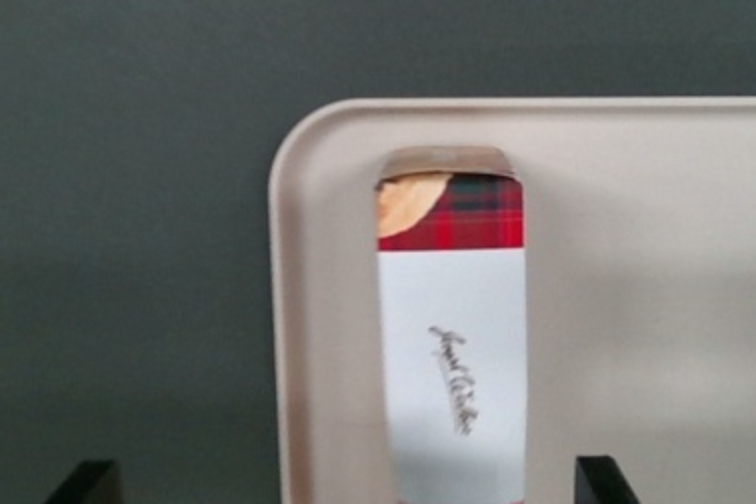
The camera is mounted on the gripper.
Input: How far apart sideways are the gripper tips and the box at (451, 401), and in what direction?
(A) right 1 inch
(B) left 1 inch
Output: (A) right 1 inch
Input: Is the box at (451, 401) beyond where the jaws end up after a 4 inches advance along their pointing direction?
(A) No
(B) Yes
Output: (A) No
